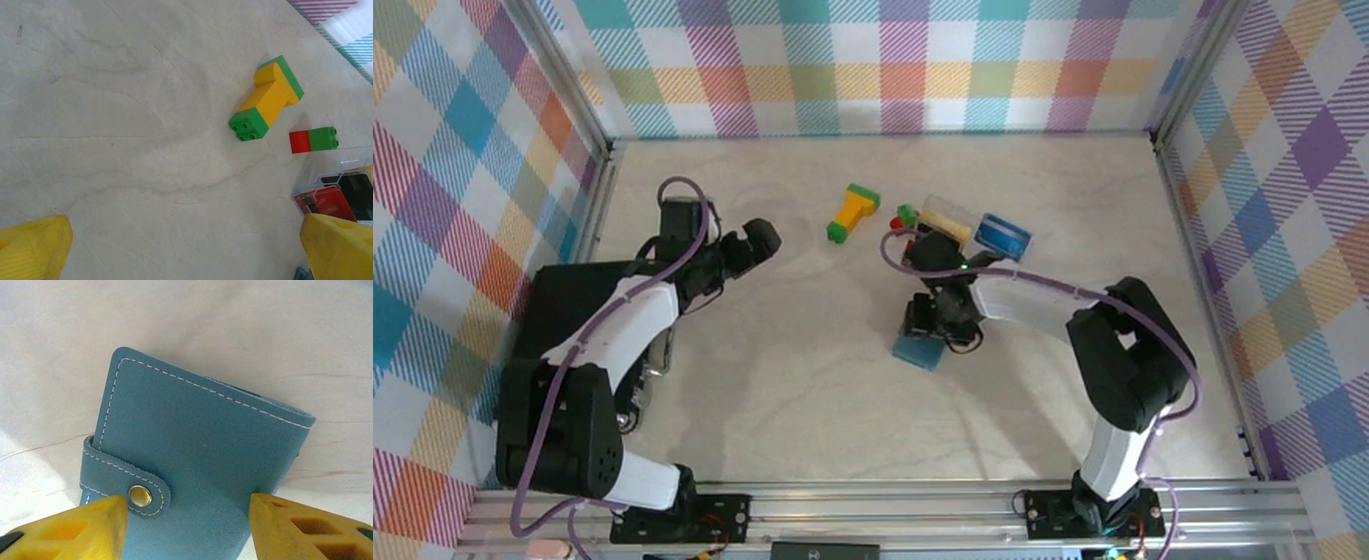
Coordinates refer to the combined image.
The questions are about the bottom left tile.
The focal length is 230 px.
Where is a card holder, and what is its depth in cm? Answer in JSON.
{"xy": [198, 437], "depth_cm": 8.6}
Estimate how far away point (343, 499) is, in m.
0.097
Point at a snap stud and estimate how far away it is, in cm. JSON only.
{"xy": [140, 495], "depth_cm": 9.4}
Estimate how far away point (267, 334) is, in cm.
8.5
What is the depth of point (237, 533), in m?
0.093
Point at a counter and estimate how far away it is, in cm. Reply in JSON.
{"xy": [175, 326], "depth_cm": 9.1}
